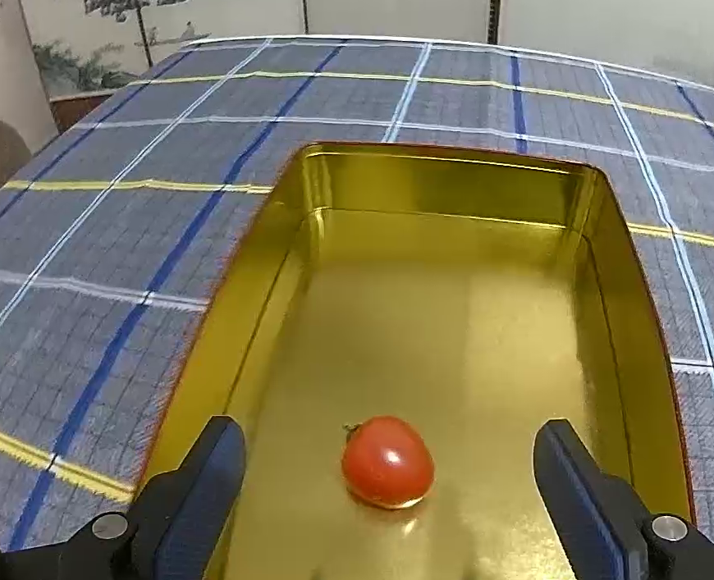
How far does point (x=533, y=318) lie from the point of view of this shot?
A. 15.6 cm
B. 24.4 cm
B

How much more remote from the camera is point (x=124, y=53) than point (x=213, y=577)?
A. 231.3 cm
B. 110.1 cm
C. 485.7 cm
B

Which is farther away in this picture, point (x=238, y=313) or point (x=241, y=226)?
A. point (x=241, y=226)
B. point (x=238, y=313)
A

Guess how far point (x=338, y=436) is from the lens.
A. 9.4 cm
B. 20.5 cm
B

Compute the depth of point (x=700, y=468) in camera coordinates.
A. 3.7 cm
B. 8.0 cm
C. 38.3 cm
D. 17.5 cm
D

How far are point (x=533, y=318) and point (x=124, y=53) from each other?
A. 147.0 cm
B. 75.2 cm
A

